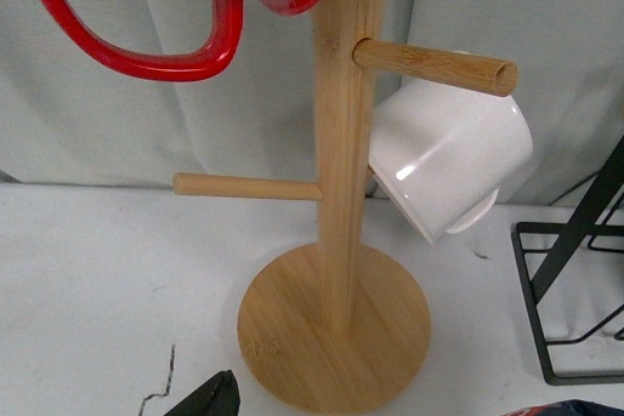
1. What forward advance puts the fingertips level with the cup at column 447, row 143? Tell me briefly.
The cup at column 447, row 143: 13.2 centimetres.
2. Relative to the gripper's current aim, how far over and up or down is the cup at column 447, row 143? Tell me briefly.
1.9 centimetres to the right and 1.4 centimetres up should do it.
